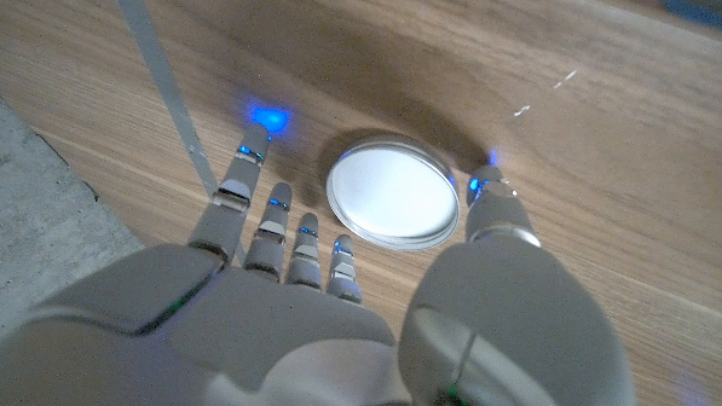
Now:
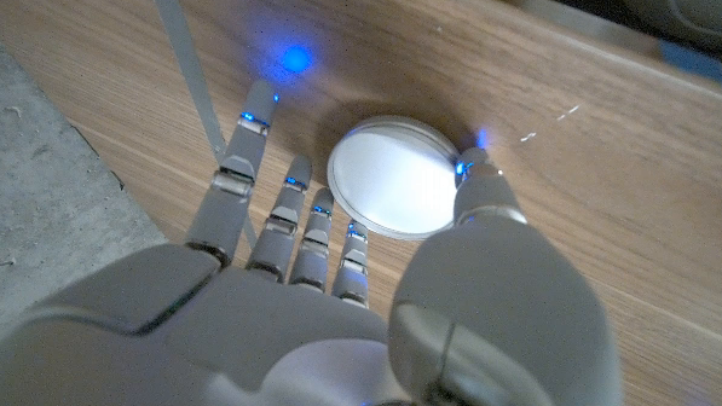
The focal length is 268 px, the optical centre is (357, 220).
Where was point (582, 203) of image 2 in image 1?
[581, 182]
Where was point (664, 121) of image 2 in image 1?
[671, 81]
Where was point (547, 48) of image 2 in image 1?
[540, 5]
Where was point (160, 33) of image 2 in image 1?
[118, 20]
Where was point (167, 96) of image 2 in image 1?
[134, 93]
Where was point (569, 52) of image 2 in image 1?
[564, 7]
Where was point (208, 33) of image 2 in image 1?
[170, 16]
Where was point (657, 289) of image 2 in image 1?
[662, 271]
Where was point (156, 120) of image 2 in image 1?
[125, 121]
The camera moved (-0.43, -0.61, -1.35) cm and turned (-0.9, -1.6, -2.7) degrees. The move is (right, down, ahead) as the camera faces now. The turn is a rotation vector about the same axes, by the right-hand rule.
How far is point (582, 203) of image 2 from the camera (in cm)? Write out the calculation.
Same point in image 1: (581, 182)
Lens distortion: small
With the camera's turn undone = (581, 182) rotated by (0.9, 1.6, 2.7) degrees = (596, 188)
Parallax in y = 188 − 203 = -15 px
Pixels from centre = 188 − 220 = -32 px
Depth = (focal length × move down − pixels from centre × move ahead) ÷ parallax = (268 × (-0.61) − (-32) × (-1.35)) ÷ (-15) = (-163.48 − 43.2) ÷ (-15) = -206.68 ÷ (-15) = 13.8 cm
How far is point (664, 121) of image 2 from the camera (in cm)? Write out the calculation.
Same point in image 1: (671, 81)
Lens distortion: small, but non-square pixels can throw off triangulation
Depth by eye ≈ 10.5 cm
